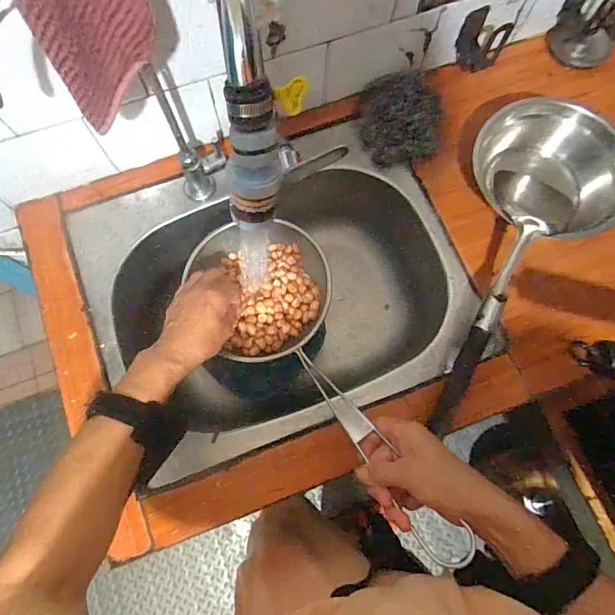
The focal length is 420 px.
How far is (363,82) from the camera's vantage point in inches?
22.98

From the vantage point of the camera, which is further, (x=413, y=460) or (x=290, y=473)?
(x=290, y=473)

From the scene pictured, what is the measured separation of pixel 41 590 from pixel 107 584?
1.085 m

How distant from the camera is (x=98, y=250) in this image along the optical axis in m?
0.519

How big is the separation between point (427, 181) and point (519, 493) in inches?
36.18

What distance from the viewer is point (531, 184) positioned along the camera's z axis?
1.844 ft

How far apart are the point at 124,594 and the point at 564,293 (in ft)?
4.145

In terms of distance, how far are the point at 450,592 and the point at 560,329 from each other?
35.7 centimetres

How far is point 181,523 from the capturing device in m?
0.454

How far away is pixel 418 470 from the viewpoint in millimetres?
355

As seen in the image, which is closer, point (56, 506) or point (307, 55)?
point (56, 506)

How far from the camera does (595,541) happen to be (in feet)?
2.057

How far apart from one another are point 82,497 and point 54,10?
337 millimetres

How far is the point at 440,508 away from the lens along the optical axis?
0.344 metres

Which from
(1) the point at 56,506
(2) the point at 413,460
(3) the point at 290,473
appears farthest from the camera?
(3) the point at 290,473

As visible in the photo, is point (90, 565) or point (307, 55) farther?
point (307, 55)

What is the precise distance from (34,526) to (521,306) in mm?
538

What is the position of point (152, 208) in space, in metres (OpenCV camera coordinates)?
(-0.212, -0.136, 0.558)

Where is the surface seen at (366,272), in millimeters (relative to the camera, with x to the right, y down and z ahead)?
(97, -60, 703)

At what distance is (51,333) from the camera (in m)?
0.491

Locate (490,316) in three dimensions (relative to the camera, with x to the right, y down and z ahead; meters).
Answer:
(0.204, 0.010, 0.476)

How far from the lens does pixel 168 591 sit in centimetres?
111.5

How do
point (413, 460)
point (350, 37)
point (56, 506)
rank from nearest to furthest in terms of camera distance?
point (56, 506)
point (413, 460)
point (350, 37)
